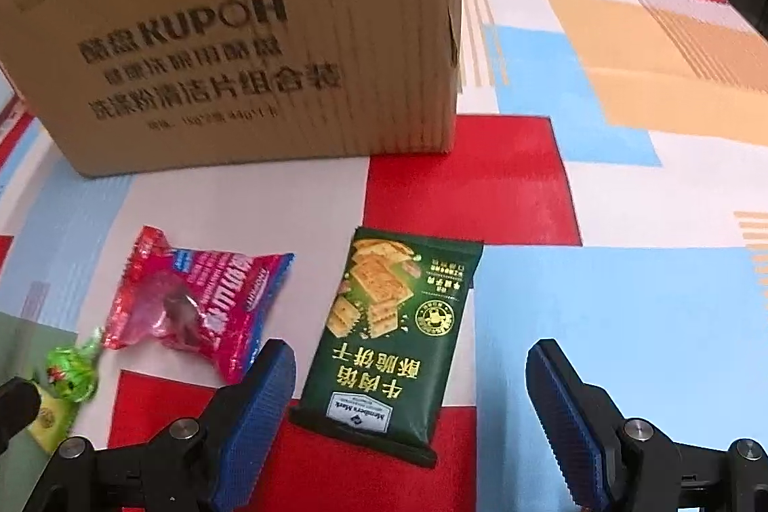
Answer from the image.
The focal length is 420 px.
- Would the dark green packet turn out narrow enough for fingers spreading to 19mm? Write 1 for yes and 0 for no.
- 0
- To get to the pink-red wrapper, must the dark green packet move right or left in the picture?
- Left.
